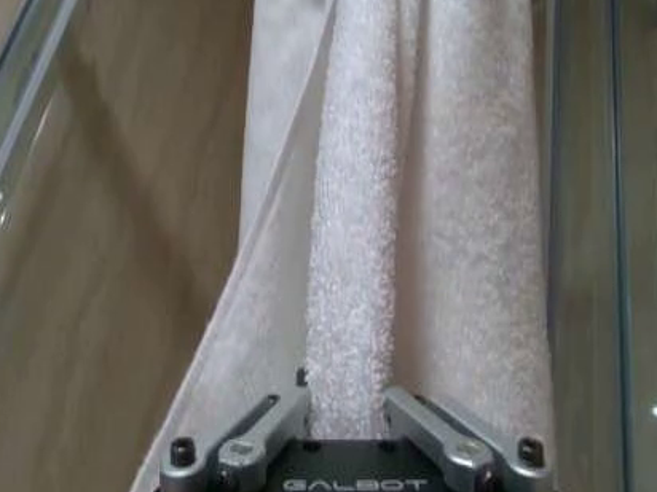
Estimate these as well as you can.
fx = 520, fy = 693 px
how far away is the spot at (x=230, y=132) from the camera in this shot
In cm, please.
It's roughly 121.4 centimeters from the lens.
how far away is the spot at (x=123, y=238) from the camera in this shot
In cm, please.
It's roughly 102.3 centimeters from the lens.
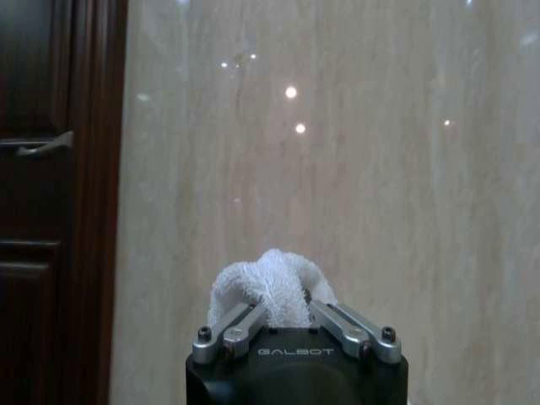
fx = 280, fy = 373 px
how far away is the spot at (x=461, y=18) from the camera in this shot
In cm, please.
It's roughly 28.0 centimeters from the lens.
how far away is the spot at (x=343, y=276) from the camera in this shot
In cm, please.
It's roughly 29.5 centimeters from the lens.
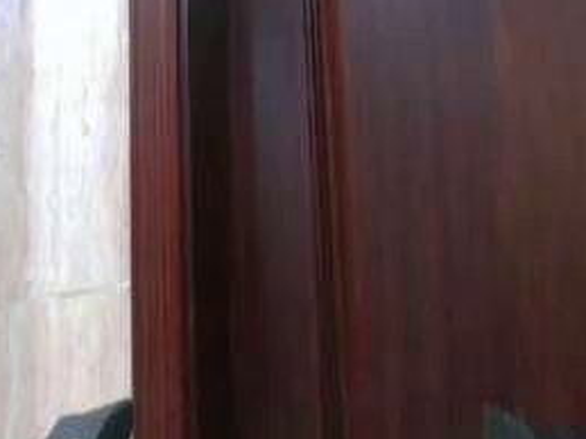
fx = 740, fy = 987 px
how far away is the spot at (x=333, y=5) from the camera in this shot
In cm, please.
It's roughly 96.9 centimeters from the lens.
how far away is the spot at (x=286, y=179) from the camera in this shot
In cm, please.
It's roughly 97.2 centimeters from the lens.
